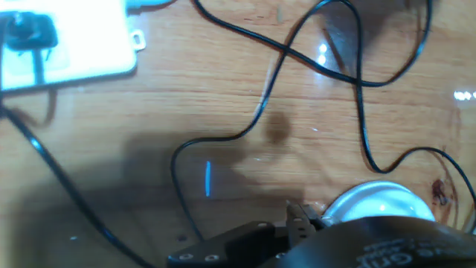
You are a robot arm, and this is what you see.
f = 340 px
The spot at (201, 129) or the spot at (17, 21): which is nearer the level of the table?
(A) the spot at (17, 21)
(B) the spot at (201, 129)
(B) the spot at (201, 129)
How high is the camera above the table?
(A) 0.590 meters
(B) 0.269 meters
(B) 0.269 meters
